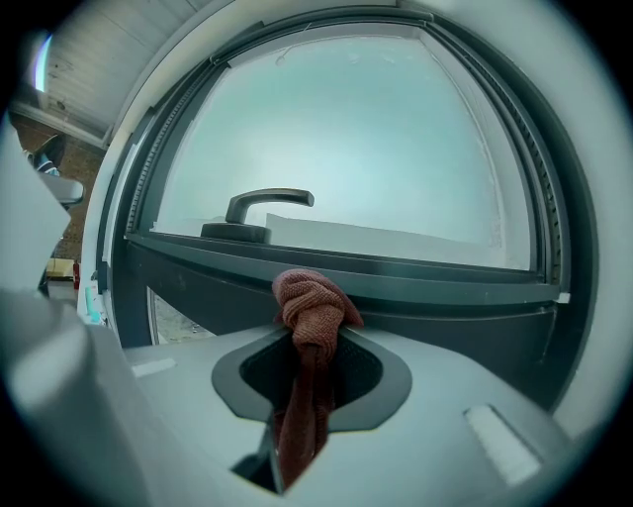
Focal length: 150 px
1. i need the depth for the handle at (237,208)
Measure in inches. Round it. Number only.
7
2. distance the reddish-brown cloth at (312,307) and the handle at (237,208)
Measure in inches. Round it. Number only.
7
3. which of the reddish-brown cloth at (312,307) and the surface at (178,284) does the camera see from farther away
surface at (178,284)
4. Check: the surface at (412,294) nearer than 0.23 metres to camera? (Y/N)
Y.
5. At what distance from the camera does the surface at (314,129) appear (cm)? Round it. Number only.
21
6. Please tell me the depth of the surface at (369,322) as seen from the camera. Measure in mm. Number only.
100
